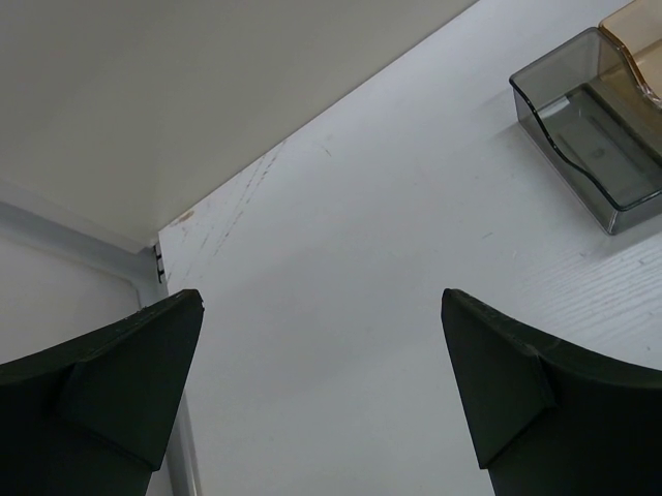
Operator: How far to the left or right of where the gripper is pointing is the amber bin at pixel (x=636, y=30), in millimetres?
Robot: right by 277
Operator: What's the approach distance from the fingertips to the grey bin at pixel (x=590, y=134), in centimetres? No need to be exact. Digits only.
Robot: 24
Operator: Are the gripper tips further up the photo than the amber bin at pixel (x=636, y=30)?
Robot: no
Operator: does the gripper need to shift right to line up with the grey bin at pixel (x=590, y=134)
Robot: yes
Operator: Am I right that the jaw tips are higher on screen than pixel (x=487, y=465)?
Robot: yes
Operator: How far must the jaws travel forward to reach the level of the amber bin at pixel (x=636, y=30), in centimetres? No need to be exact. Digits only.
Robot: 30
